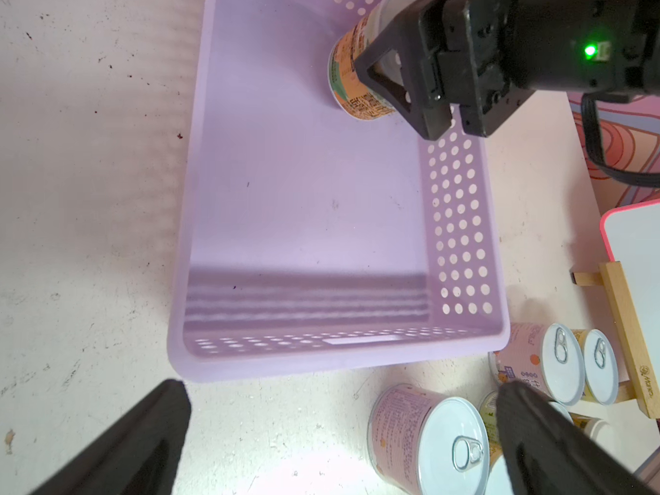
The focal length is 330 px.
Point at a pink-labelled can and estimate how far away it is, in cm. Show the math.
Position in the image: (429, 453)
Opposite edges: (368, 433), (489, 466)
Apparent size = sqrt((489 - 368)^2 + (466 - 433)^2) = 125 px
True size: about 9.5 cm
Depth = focal length * true size / apparent size = 330 * 9.5 / 125 = 25.1 cm
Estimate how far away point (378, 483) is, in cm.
26.9
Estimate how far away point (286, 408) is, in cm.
24.6
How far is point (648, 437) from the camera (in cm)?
49.9
